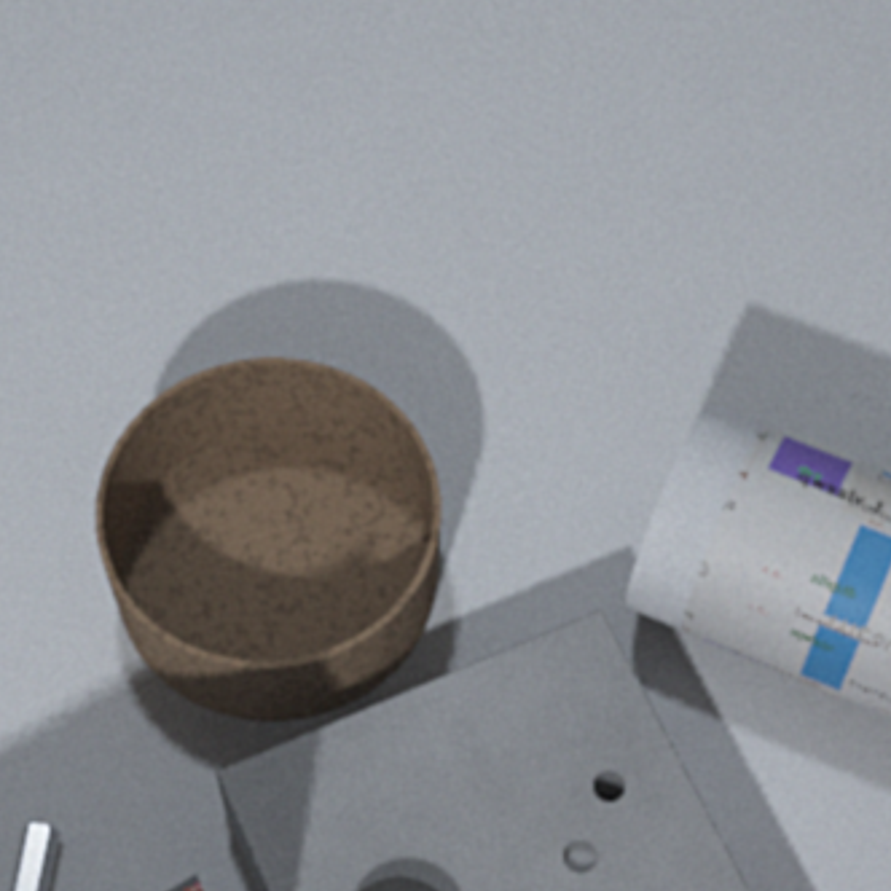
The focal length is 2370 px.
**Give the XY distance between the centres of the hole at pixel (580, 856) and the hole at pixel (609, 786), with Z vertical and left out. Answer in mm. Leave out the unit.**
19

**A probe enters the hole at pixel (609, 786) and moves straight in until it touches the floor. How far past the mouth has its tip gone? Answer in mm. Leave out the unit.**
16

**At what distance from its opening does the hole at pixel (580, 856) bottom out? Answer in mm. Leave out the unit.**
3

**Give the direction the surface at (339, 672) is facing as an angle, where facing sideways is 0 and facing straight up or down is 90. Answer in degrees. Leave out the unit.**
1

